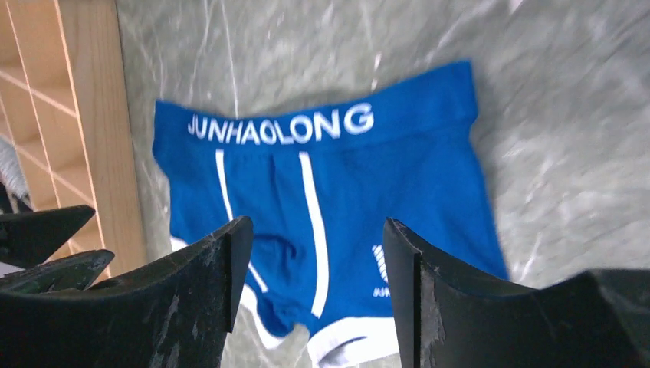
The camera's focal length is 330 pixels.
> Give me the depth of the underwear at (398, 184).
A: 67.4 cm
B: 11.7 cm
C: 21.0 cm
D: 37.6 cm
C
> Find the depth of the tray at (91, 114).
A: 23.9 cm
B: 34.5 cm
B
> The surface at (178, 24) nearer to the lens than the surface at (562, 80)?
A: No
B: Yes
A
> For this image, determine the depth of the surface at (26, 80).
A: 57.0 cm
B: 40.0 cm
B
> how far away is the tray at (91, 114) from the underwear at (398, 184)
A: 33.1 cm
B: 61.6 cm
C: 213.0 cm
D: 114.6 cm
A
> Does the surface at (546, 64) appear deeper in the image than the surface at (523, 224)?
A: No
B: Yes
A
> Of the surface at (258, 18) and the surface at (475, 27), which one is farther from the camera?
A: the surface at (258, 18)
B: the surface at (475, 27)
A
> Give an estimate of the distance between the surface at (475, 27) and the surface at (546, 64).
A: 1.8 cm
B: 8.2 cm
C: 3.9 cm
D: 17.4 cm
C
